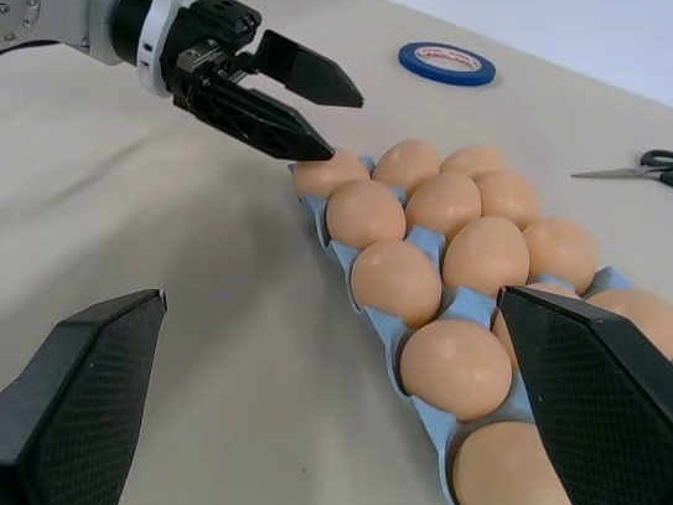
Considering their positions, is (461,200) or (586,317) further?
(461,200)

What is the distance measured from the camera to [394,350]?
20.3 cm

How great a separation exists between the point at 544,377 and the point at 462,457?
94 mm

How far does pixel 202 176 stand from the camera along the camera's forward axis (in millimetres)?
342

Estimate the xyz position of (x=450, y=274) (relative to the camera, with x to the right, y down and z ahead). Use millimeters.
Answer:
(54, 11, 236)

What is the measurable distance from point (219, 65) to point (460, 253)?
0.155 meters

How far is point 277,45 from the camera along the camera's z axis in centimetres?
29.3

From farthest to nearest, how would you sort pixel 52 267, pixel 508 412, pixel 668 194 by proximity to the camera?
1. pixel 668 194
2. pixel 52 267
3. pixel 508 412

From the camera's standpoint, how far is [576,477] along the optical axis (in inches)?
3.02

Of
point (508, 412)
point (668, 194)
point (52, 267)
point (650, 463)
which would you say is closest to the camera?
point (650, 463)

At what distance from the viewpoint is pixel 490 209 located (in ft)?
0.917

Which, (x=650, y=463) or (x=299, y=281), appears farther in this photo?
(x=299, y=281)

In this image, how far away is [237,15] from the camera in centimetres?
25.6

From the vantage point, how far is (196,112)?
0.820 ft

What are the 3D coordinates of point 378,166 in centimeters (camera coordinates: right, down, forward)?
(2.5, -5.2, 29.8)

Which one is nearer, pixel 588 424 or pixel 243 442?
pixel 588 424

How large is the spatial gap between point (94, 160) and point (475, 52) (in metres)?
0.512

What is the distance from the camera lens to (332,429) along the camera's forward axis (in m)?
0.209

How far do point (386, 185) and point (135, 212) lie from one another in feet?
0.519

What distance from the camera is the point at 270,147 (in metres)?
0.253

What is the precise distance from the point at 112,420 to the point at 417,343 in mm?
139

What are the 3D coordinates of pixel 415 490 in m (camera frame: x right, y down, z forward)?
(0.031, 0.095, 0.193)
